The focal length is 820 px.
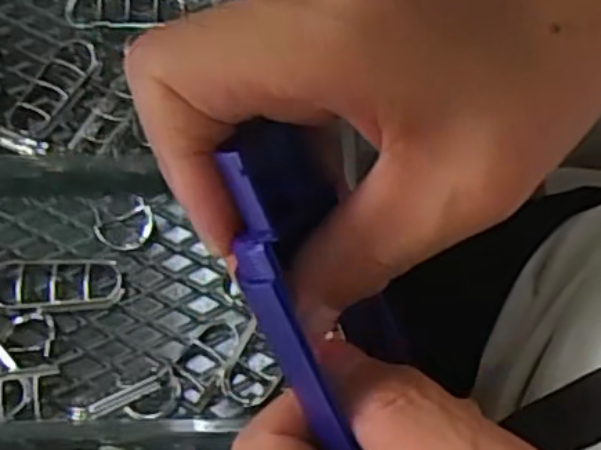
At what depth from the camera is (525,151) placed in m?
0.18

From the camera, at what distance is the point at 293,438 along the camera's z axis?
20.6 cm

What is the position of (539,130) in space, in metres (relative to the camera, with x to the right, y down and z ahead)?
(0.055, -0.022, 0.185)

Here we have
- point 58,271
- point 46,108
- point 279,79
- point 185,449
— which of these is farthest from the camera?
point 46,108

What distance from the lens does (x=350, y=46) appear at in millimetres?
171

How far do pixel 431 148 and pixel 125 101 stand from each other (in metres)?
0.21

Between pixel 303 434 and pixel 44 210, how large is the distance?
0.600 feet

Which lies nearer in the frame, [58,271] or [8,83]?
[58,271]

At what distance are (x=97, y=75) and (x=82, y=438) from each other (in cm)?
16.5

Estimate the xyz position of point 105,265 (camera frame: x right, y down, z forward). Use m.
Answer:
(-0.077, 0.016, 0.332)

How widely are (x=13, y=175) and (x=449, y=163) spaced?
22.2cm

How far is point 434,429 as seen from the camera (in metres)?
0.19

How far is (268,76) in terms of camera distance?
0.17m

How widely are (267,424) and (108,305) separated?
0.14m

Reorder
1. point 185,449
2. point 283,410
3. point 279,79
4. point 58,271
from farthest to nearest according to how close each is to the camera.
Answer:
point 58,271
point 185,449
point 283,410
point 279,79

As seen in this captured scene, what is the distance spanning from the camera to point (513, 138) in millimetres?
184

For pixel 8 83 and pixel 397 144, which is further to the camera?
pixel 8 83

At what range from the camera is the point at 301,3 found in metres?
0.17

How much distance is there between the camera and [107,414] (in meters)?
0.29

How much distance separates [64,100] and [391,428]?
0.766 feet

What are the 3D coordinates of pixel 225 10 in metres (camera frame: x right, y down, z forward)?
(-0.016, -0.048, 0.186)

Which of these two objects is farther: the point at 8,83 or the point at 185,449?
the point at 8,83

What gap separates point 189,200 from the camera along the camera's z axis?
194mm
